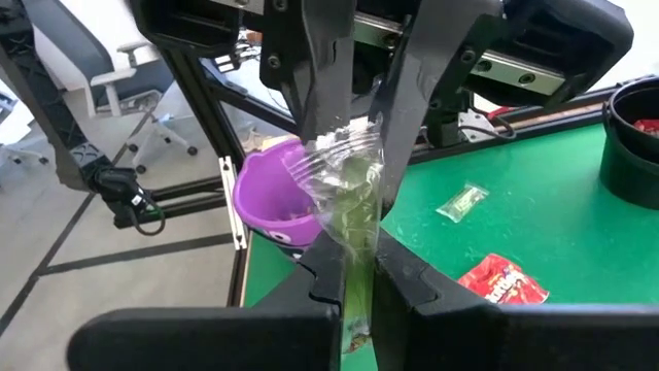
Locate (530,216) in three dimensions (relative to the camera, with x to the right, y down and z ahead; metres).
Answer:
(0.281, 0.045, 0.458)

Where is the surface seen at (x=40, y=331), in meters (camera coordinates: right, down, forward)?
(-1.397, 0.717, 1.618)

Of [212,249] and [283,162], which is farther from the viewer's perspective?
[212,249]

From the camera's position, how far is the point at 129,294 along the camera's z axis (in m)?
1.663

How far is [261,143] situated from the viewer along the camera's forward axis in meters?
0.581

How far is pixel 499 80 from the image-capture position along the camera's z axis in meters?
0.145

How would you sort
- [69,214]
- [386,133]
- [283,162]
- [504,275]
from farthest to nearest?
[69,214], [283,162], [504,275], [386,133]

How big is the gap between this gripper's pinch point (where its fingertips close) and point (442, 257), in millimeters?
374

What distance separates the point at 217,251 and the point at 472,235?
4.949 feet

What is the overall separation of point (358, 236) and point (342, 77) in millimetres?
47

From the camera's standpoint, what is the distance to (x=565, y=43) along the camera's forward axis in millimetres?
137

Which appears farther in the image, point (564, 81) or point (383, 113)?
point (564, 81)

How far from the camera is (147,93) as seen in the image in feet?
7.740

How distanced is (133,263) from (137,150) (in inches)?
46.95

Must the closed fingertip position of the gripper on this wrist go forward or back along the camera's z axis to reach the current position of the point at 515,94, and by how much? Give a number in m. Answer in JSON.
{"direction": "forward", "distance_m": 0.052}

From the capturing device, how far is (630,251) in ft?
1.287

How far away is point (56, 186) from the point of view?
2.659m

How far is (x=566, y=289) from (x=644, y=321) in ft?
1.417

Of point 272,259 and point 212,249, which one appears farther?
point 212,249

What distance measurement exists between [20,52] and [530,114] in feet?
2.705

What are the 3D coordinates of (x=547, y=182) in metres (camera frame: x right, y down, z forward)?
(0.327, -0.002, 0.494)

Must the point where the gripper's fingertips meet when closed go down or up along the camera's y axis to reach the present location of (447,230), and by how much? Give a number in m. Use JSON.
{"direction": "down", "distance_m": 0.047}

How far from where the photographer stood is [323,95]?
0.097 m

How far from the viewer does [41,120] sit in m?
0.537

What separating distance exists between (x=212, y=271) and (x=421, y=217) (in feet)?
4.561

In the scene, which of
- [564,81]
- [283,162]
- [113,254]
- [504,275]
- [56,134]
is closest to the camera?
[564,81]

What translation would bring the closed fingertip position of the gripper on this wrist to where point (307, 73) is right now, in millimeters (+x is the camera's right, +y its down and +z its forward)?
(-18, -60, 18)
